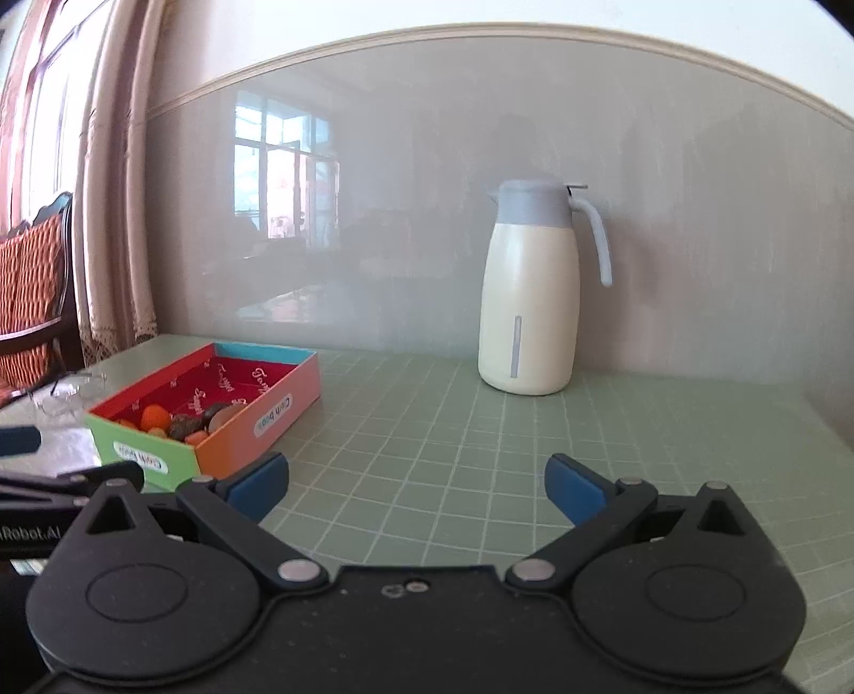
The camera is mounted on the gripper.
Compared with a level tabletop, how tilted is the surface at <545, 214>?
81°

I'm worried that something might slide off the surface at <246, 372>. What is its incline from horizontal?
83°

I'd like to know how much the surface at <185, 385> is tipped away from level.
87°

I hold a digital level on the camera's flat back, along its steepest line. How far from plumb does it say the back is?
18°

